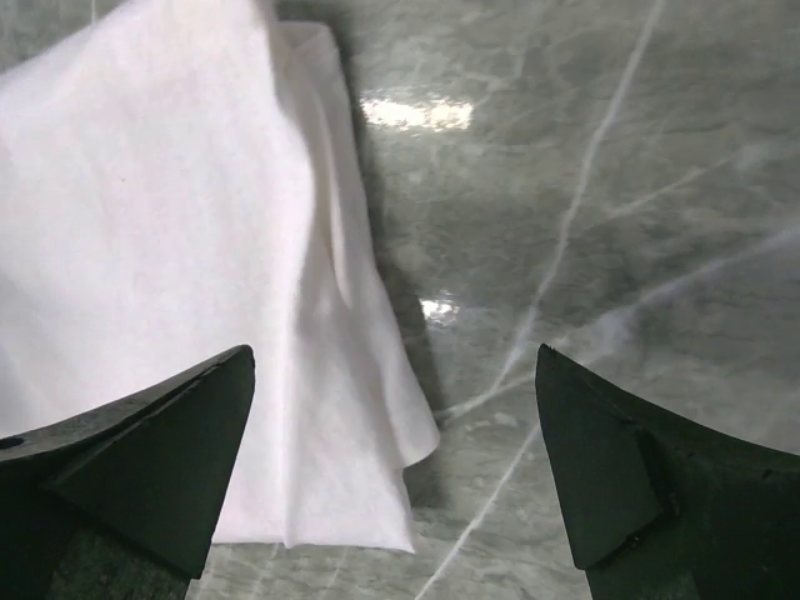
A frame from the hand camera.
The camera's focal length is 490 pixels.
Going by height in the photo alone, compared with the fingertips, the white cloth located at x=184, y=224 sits higher.
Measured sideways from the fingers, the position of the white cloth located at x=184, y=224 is 7.9 centimetres to the left.
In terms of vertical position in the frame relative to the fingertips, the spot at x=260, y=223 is further up.
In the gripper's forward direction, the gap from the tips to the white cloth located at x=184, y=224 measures 5.4 centimetres.
